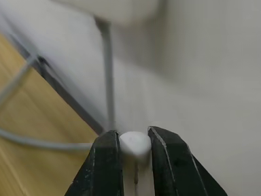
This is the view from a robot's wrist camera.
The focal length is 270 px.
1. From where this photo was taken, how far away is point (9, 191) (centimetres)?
I'd estimate 26.8 centimetres.
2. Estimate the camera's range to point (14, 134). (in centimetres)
Its depth is about 31.5 centimetres.
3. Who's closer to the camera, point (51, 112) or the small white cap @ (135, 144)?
Looks like the small white cap @ (135, 144).
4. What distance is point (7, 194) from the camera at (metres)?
It's 0.266 metres away.
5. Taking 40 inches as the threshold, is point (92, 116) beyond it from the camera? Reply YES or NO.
NO
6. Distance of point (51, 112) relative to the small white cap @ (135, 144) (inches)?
Approximately 10.5 inches.
